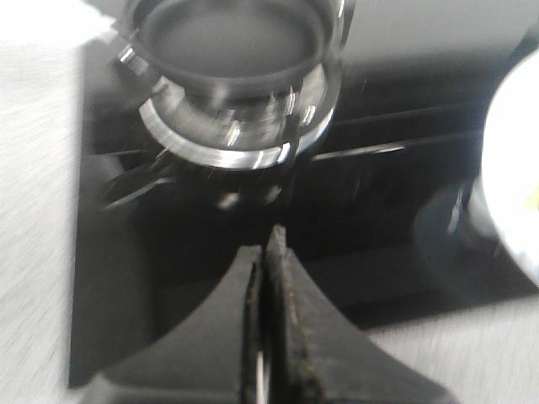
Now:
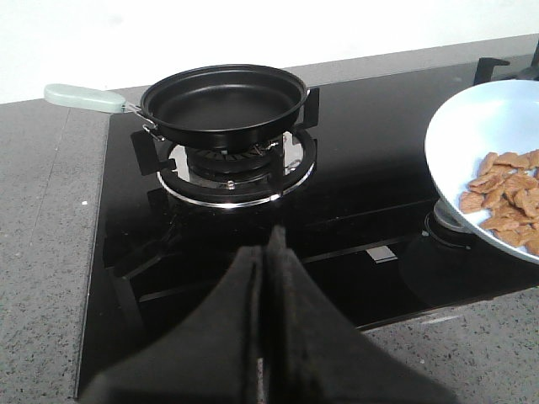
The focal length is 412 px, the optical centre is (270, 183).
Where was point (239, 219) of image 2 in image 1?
[243, 173]
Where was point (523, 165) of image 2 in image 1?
out of view
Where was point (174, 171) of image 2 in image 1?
[167, 100]
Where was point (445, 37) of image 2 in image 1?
out of view
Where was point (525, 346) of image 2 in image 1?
out of view
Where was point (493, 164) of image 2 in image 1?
out of view
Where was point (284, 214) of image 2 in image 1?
[294, 170]
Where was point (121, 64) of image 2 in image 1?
out of view
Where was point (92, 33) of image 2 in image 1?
out of view
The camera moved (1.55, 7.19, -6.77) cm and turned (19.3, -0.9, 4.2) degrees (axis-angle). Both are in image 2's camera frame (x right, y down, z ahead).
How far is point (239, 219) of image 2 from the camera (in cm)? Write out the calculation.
Match in image 1: (243, 173)
Lens distortion: small
Without the rotation = (243, 173) rotated by (-19.3, 0.9, -4.2) degrees = (253, 318)
Disparity in y = 318 - 219 = 99 px
Pixels from centre = 318 - 183 = 135 px
Depth = (focal length * move down - pixels from centre * move ahead) / disparity = (412 * 7.19 - 135 * (-6.77)) / 99 = (2962.28 - (-913.95)) / 99 = 3876.23 / 99 = 39.2 cm
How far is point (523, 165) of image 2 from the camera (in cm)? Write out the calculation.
Match in image 1: out of view, so can't triangulate
Depth ≈ 33.4 cm
